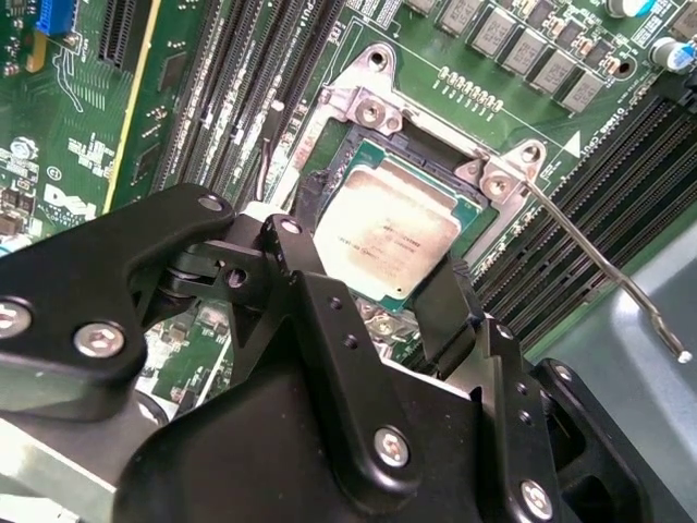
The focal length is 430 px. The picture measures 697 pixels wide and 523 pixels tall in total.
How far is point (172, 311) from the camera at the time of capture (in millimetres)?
105

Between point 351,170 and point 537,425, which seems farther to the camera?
point 351,170

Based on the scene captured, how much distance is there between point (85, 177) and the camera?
0.501 feet

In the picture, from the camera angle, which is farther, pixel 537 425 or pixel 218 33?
pixel 218 33

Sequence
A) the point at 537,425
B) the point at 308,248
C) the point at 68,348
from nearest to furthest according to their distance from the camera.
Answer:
the point at 68,348
the point at 537,425
the point at 308,248

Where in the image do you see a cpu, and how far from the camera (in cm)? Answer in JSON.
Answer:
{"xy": [387, 233], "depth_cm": 14.7}

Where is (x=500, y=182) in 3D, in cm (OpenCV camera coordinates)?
(4.8, -2.4, 13.6)

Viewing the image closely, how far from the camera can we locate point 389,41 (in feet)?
0.398

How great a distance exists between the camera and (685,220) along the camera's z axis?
14.4 centimetres

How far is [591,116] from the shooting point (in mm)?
128

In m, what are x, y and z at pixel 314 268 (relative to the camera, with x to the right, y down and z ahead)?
(-0.008, 0.002, 0.103)

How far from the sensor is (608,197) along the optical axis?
13.7cm

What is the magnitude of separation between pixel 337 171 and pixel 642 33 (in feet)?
0.304

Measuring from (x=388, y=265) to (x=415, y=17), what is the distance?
77 mm

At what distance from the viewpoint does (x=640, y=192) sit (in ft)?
0.453

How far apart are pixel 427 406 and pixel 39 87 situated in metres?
0.151

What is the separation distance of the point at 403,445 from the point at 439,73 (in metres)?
0.103

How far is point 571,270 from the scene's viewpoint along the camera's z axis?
0.156 m
